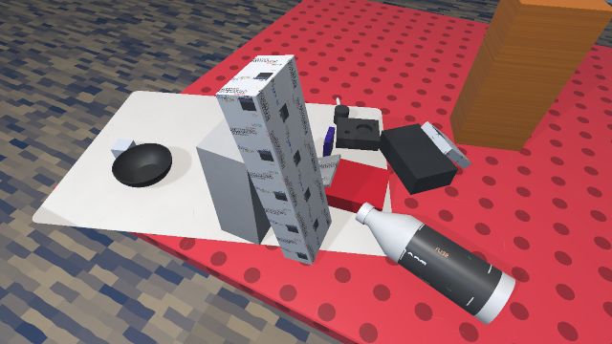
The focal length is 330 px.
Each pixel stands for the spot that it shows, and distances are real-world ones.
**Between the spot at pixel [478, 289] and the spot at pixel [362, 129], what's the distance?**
0.340 m

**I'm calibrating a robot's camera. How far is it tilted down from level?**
47 deg

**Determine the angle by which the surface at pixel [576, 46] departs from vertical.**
0 deg

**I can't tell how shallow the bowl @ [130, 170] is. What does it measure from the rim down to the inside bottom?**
0.029 m

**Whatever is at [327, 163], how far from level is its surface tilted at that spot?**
29 deg

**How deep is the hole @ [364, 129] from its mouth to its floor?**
0.008 m

